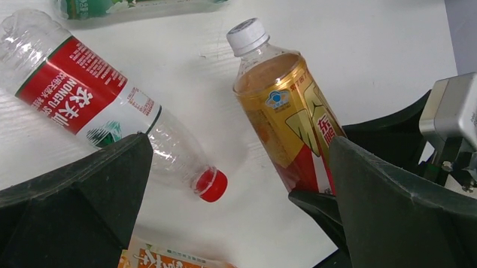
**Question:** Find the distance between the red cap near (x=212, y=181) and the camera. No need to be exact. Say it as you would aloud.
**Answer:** Twelve inches.

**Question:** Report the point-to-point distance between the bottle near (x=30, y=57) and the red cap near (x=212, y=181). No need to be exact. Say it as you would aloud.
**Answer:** Seven inches.

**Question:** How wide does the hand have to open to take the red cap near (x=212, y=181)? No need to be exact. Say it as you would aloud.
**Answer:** One inch.

